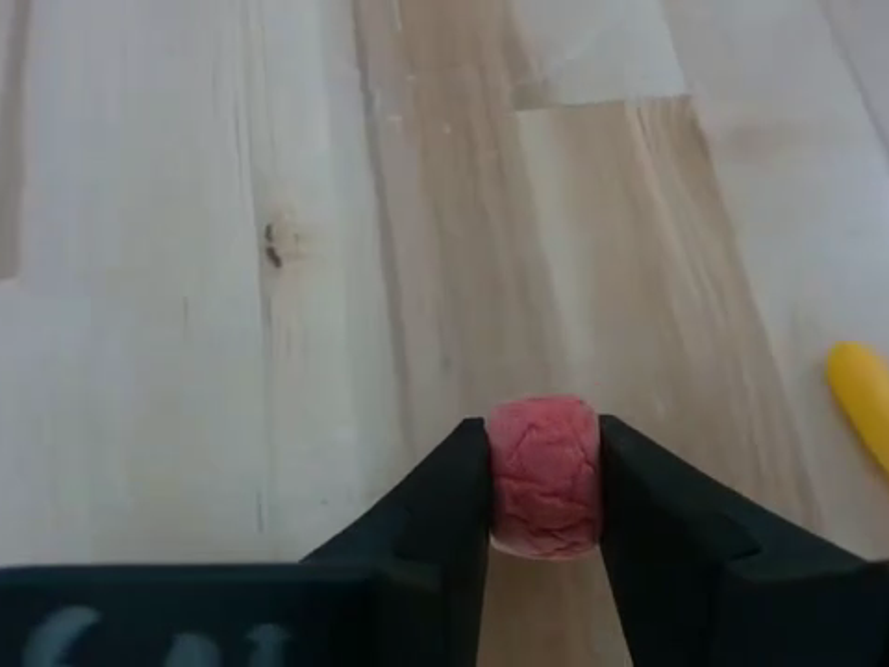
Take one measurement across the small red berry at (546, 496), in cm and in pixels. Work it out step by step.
Actual span ~ 2.6 cm
Edges: (541, 396), (550, 557)
Apparent span = sqrt((550 - 541)**2 + (557 - 396)**2) = 161 px
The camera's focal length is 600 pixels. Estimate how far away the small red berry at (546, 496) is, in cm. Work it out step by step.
Distance from the camera = focal length * actual span / apparent span = 600 * 2.6 / 161 = 9.7 cm
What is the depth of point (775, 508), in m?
0.117
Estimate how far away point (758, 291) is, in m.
0.132
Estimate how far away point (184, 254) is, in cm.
12.9
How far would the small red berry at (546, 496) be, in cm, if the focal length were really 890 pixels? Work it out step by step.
Distance from the camera = focal length * actual span / apparent span = 890 * 2.6 / 161 = 14.4 cm
